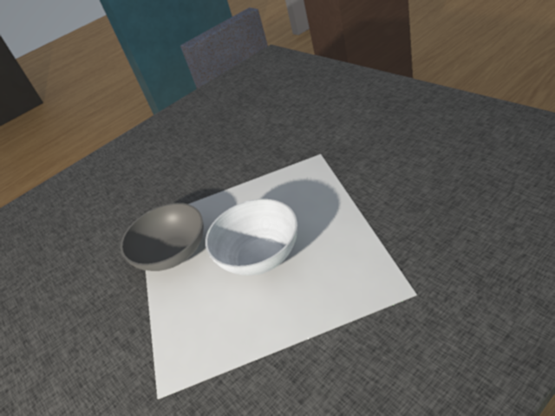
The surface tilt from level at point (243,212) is 71°.
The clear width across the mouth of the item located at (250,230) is 12 centimeters.
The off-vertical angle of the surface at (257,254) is 90°.
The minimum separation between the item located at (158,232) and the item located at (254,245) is 2 centimeters.
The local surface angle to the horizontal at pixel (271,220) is 55°.
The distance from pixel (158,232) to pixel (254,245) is 16 centimeters.
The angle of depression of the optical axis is 40°.
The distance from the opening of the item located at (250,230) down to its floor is 5 centimeters.
